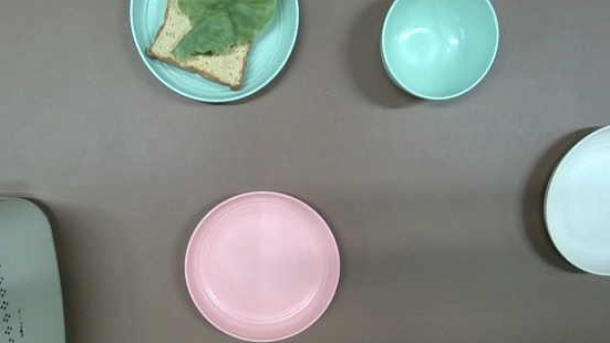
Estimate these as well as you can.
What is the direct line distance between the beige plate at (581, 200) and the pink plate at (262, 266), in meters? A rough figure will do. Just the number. 0.42
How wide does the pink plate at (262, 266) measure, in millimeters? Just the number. 200
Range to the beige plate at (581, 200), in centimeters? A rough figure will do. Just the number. 55
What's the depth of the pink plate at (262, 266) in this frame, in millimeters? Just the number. 569
